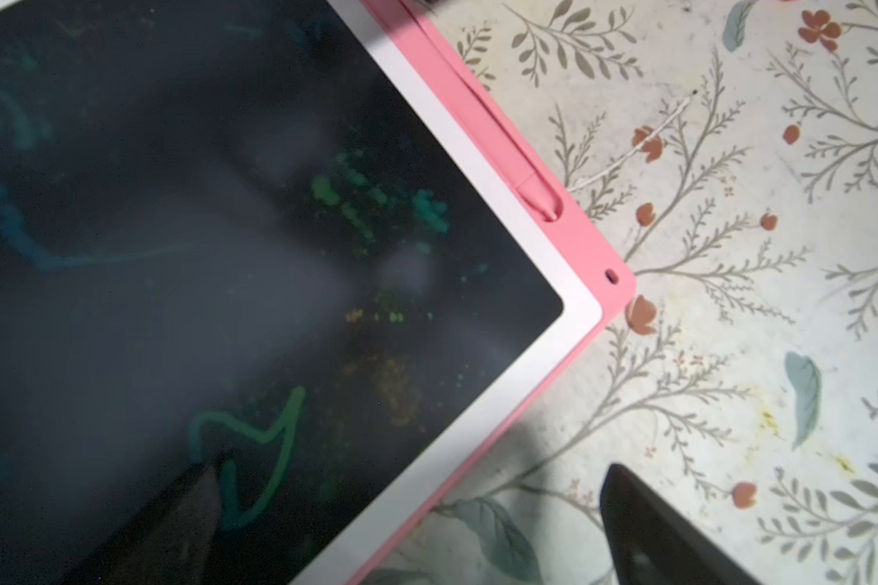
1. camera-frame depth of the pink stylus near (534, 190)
Around 12.5 cm
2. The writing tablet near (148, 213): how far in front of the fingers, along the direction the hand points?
Around 3.9 cm
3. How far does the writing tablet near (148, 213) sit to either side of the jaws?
Left 7.0 cm
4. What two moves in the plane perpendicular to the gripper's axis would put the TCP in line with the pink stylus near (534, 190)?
Right 4.0 cm, then up 5.0 cm
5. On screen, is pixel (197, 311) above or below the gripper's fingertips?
Above
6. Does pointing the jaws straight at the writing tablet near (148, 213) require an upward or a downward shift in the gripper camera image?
Up
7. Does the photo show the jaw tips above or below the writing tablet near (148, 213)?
Below
